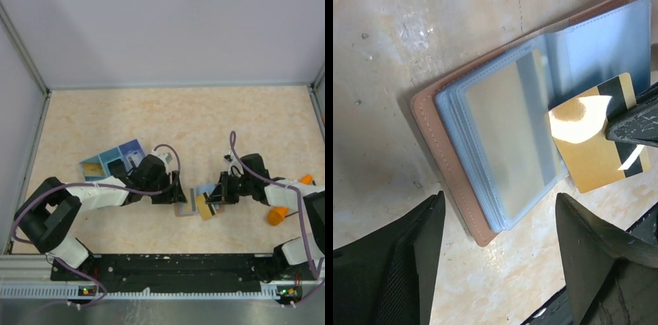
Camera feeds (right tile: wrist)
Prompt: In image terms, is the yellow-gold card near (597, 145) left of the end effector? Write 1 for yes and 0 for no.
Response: 0

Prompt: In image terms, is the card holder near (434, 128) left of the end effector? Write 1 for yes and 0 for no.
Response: 1

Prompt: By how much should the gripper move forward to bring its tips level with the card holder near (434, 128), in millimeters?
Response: 23 mm

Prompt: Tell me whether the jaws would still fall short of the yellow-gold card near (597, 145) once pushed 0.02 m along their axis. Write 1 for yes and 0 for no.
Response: 1

